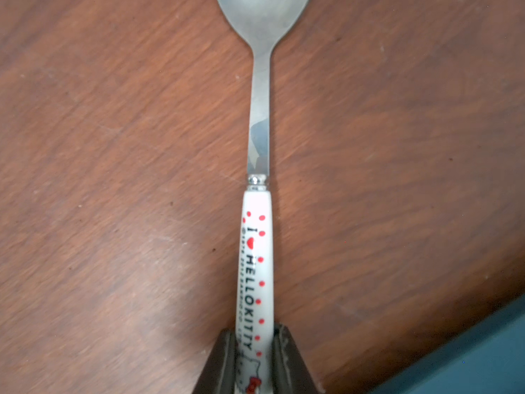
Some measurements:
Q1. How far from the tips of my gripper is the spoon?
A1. 112 millimetres

